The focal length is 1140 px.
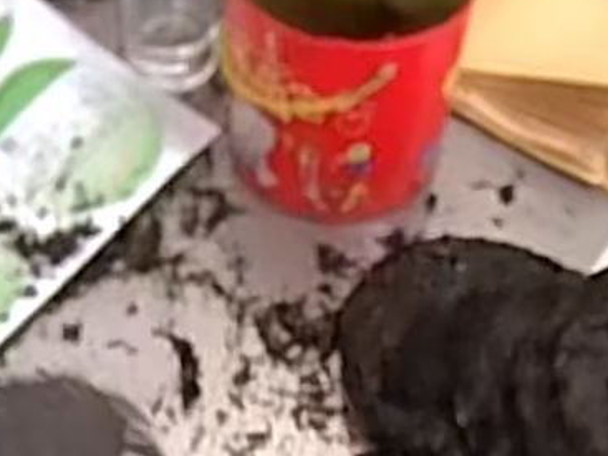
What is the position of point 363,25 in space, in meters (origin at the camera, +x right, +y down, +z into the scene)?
(0.046, -0.157, 0.898)

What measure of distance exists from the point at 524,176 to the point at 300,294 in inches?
7.99

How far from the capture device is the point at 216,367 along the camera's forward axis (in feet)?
2.558

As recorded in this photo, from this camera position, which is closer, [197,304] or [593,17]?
[197,304]

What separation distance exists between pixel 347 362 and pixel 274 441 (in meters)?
0.072

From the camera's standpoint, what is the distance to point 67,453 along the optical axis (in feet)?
2.059

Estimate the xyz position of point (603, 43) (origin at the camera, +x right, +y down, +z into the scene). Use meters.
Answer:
(0.236, -0.146, 0.935)

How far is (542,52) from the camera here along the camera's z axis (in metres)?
0.919

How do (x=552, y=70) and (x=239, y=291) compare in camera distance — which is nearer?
(x=239, y=291)

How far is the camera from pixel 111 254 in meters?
0.819

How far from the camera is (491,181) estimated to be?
0.888 m

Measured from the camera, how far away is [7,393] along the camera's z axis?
23.74 inches

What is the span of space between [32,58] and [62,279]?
0.185 meters

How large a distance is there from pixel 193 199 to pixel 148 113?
0.087m

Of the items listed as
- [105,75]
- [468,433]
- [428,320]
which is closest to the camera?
[468,433]

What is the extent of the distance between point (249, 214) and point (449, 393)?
0.705 ft

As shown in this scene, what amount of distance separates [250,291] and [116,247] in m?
0.103

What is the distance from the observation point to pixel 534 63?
2.986 feet

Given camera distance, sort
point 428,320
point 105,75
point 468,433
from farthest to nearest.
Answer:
point 105,75 → point 428,320 → point 468,433

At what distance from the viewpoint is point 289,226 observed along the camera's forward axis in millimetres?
854

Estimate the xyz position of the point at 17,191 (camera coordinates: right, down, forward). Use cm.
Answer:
(-21.2, -2.7, 82.8)

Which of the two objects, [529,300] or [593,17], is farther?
[593,17]

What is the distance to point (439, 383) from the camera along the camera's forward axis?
2.412 feet
